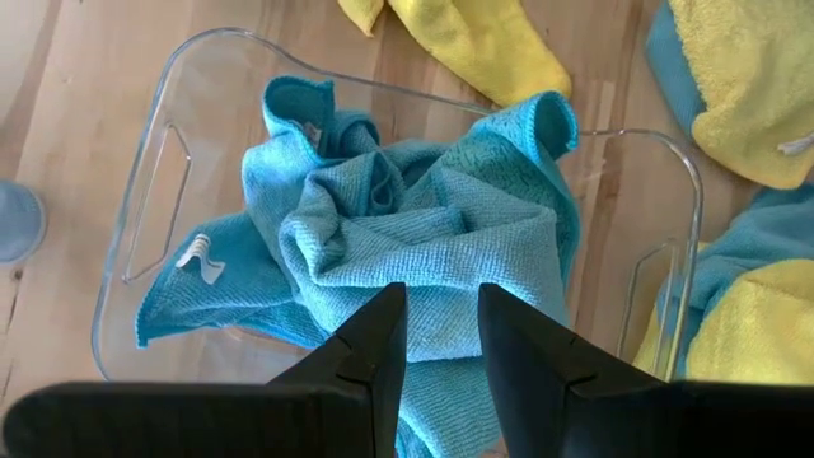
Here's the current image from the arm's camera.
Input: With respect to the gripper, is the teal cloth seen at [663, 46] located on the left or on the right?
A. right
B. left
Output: A
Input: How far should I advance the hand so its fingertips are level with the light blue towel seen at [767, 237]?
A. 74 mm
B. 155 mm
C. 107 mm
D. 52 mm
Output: B
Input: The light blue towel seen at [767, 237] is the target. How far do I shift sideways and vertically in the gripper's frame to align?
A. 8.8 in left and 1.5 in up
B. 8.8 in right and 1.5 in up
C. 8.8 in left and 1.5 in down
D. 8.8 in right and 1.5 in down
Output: D
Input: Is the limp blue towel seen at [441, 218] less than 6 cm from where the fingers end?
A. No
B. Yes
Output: A
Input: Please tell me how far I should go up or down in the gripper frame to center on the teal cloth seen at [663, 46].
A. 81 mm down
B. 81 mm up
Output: B
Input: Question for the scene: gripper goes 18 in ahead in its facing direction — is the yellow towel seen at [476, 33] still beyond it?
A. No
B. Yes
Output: A
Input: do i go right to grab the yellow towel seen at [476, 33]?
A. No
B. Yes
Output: B
